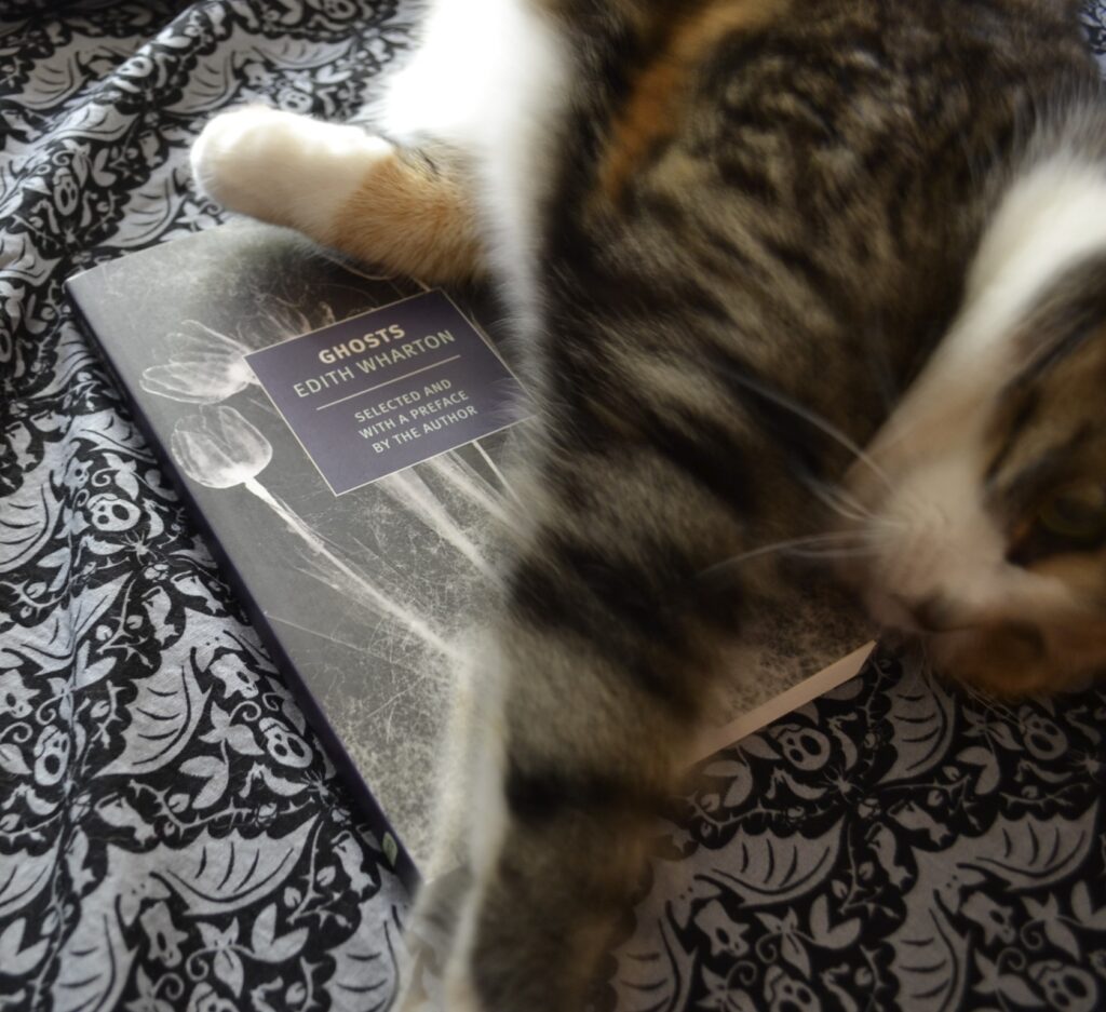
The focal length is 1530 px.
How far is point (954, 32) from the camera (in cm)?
42.6
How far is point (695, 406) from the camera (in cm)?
37.3
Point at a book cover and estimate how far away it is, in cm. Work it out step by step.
Location: (324, 471)
Endpoints: (218, 228), (426, 852)
Span in pixels = √((426 − 218)² + (852 − 228)²) = 658 px
Actual span ≈ 18.4 cm
Depth = focal length × actual span ÷ span in pixels = 1530 × 18.4 ÷ 658 = 42.8 cm
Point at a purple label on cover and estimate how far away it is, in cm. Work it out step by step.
Location: (389, 388)
Endpoints: (272, 400), (513, 377)
Span in pixels = √((513 − 272)² + (400 − 377)²) = 242 px
Actual span ≈ 7.0 cm
Depth = focal length × actual span ÷ span in pixels = 1530 × 7.0 ÷ 242 = 44.3 cm
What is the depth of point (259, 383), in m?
0.443
